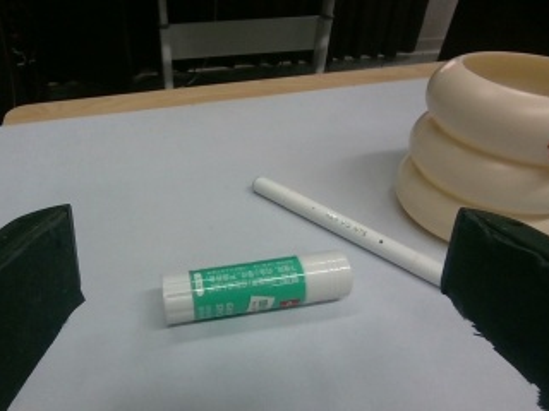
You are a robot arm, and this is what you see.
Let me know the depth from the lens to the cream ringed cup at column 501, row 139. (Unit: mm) 188 mm, roughly.
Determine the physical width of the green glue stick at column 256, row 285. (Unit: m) About 0.027 m across.
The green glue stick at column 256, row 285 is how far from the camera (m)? Maybe 0.184 m.
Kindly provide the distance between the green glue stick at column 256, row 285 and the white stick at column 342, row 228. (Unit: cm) ~8.4 cm
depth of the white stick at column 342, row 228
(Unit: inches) Its depth is about 9.3 in.
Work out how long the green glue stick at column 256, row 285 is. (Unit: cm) close to 9.7 cm
